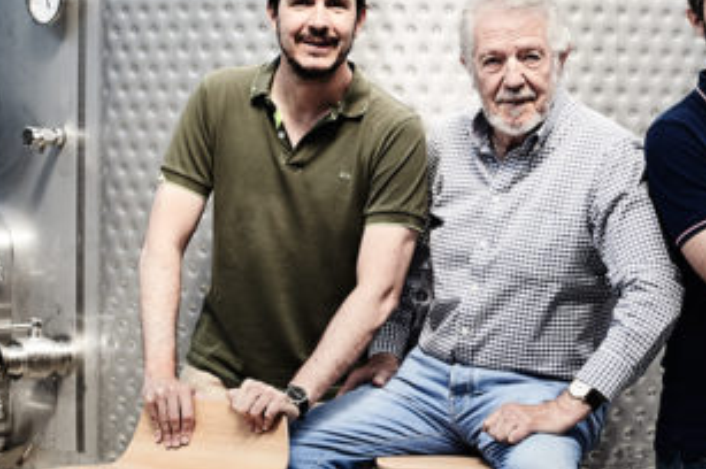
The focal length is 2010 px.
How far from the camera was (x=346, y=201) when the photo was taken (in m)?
3.68

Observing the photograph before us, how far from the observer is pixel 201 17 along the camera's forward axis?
13.4 feet

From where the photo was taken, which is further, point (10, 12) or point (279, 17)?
point (10, 12)

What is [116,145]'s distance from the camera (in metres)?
4.22

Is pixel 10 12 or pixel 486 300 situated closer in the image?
pixel 486 300

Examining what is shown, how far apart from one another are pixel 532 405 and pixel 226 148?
76 cm

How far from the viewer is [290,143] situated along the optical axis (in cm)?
373

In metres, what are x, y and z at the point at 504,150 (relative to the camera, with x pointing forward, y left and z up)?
(3.65, -0.28, 0.15)

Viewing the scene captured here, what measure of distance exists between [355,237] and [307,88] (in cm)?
29

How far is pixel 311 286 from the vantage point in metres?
3.71

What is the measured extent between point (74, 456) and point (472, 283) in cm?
115

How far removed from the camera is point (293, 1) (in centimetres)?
365

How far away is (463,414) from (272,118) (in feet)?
2.15

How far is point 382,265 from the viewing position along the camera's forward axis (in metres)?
3.61

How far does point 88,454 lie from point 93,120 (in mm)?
703

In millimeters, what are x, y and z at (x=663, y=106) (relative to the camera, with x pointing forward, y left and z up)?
(4030, -626, 257)

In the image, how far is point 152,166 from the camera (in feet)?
13.7

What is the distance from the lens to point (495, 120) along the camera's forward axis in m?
3.56

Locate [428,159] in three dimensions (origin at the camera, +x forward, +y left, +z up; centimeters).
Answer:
(371, -14, 14)

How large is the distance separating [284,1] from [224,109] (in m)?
0.24
